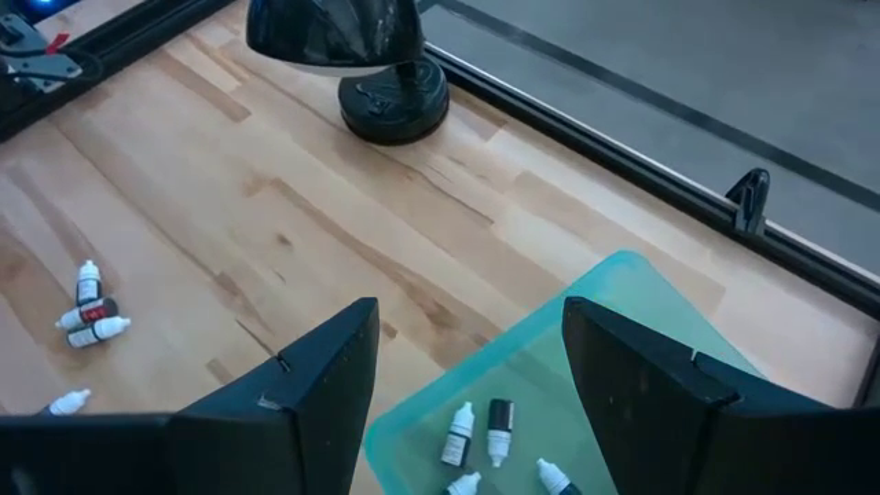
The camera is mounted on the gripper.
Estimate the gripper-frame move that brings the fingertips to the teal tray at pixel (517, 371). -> The hand-frame displacement from the fingertips to the teal tray at pixel (517, 371) is 5.7 centimetres to the right, 17.8 centimetres down and 22.1 centimetres forward.
